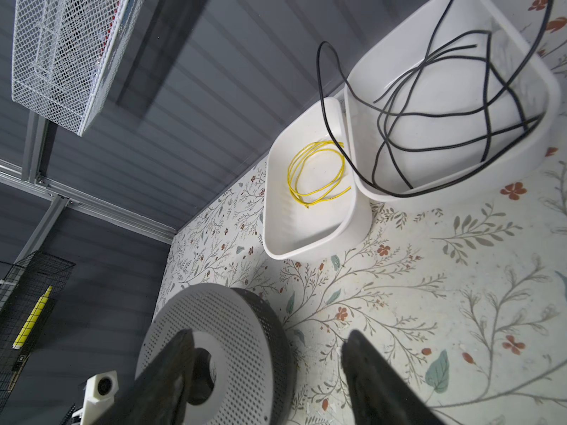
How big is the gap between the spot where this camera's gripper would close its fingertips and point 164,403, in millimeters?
38

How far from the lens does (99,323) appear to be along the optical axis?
2.285ft

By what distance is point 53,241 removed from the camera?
2.256 ft

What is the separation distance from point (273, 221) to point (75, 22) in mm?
457

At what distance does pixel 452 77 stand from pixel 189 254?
72.1cm

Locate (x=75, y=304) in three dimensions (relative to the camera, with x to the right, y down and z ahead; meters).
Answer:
(-0.615, 0.254, 0.671)

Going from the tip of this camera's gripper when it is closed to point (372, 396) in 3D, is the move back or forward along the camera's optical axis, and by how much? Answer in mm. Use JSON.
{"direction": "back", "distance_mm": 21}

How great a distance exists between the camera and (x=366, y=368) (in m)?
0.077

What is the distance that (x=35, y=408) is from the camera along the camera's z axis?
549 mm

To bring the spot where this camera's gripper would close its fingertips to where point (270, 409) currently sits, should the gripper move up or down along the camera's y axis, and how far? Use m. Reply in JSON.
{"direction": "down", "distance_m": 0.131}

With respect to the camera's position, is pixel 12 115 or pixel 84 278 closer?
pixel 12 115

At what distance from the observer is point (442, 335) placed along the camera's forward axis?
23.0 centimetres

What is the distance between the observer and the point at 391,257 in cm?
28.9

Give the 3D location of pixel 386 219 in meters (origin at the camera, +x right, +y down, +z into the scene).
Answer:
(0.129, 0.007, 0.310)

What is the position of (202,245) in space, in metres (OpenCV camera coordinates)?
(-0.239, 0.089, 0.687)

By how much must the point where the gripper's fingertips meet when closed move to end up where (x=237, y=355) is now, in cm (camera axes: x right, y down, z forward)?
(-4.5, 10.0, 17.1)

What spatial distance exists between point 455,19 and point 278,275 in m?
0.409

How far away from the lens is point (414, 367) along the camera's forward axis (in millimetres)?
235

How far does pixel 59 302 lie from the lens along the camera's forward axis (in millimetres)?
648

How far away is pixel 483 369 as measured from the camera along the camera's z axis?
0.204m

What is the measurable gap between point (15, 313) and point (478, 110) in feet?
3.258

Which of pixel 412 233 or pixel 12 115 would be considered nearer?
pixel 412 233

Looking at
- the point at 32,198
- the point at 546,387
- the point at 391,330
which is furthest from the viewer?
the point at 32,198

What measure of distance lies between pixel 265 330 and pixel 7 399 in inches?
27.95

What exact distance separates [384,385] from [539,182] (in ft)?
0.845

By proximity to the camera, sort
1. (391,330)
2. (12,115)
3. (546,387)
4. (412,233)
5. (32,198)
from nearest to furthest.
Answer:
(546,387)
(391,330)
(412,233)
(12,115)
(32,198)

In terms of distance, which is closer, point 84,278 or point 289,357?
point 289,357
